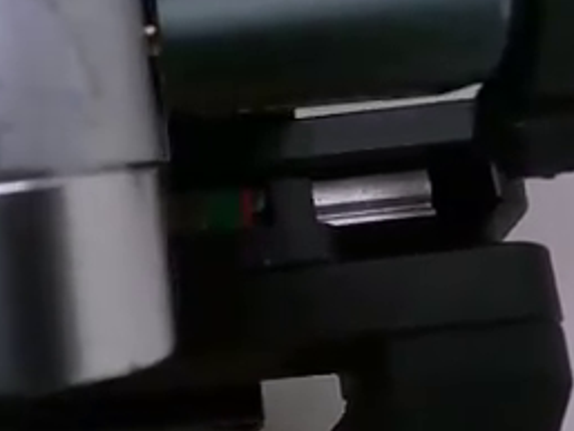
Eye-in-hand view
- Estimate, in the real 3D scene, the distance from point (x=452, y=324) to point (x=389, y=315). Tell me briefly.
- My estimate is 0.6 cm.
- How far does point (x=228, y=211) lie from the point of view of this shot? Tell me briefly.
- 10.5 cm from the camera.
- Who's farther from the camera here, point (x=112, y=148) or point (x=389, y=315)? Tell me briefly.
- Point (x=389, y=315) is more distant.
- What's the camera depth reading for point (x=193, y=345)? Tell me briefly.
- About 9.6 cm.
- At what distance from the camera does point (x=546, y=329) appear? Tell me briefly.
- 9.5 cm or so.
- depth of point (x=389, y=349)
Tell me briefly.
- That's 9.4 cm.
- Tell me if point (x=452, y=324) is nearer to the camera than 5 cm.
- no
